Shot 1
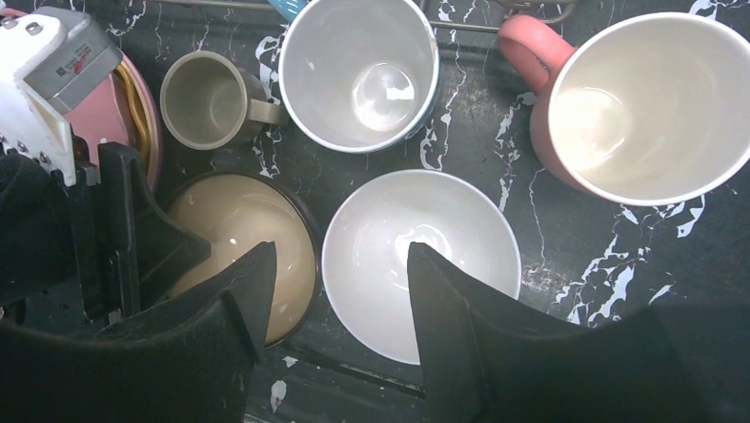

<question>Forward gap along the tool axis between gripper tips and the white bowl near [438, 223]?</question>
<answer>approximately 2.5 inches</answer>
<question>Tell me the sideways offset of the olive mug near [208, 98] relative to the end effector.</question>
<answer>left 3.8 inches</answer>
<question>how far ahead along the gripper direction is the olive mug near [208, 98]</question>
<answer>approximately 7.2 inches</answer>
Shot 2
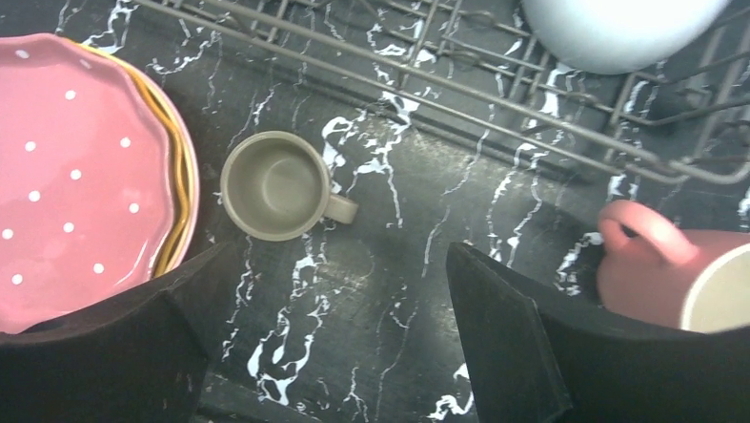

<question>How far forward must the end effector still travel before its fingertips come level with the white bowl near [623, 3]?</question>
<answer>approximately 5.5 inches</answer>
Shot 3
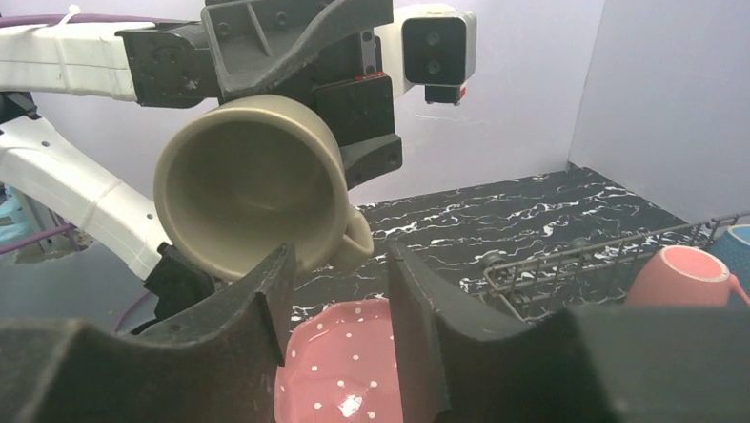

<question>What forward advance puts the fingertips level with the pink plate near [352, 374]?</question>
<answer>approximately 1.7 inches</answer>
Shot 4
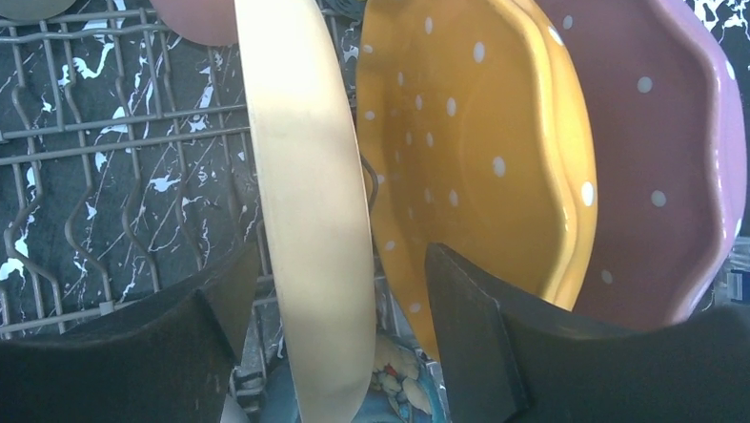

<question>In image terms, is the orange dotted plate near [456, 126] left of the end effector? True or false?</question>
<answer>false</answer>
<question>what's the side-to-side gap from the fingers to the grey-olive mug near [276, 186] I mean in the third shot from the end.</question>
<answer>left 1.6 inches</answer>
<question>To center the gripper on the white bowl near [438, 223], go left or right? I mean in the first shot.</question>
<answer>right</answer>
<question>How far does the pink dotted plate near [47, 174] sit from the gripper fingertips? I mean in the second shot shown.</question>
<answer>approximately 8.9 inches</answer>
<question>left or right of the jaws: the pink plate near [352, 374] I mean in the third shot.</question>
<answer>right</answer>
